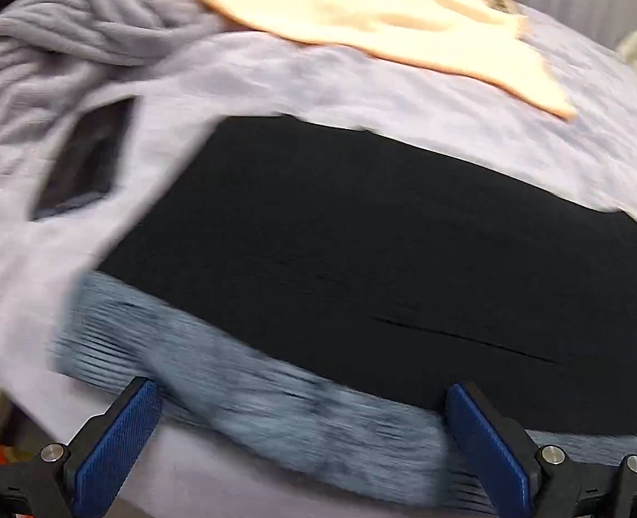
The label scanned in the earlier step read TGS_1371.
Estimate depth: the bed at <309, 81>. (Unit: millimeters) Just the number. 283
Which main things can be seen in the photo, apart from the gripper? Black fabric, blue-grey ribbed fabric, yellow-orange cloth, phone, grey bedding
Give me the depth of pixel <290, 475>. (Unit: millimeters) Just the number. 109
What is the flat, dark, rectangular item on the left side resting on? The pale grey bedding
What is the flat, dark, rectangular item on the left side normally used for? Making calls and sending messages
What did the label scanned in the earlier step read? TGS_1371
